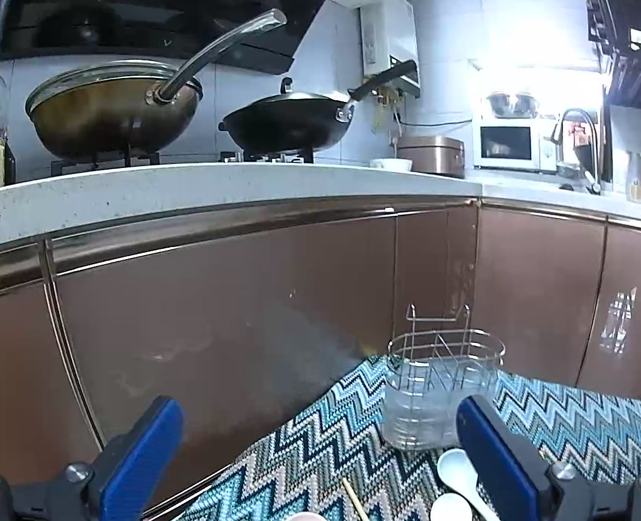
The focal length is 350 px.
Prompt: What's the depth to pixel <172, 515>?
Response: Depth: 31.8 centimeters.

Prompt: What's the depth to the white counter at <155, 194>?
Response: Depth: 29.3 centimeters.

Prompt: What's the depth to pixel <617, 351>?
Response: Depth: 80.8 centimeters.

Prompt: What's the depth to pixel <298, 146>?
Response: Depth: 78.2 centimeters.

Prompt: What's the depth to pixel <255, 120>?
Response: Depth: 71.7 centimeters.

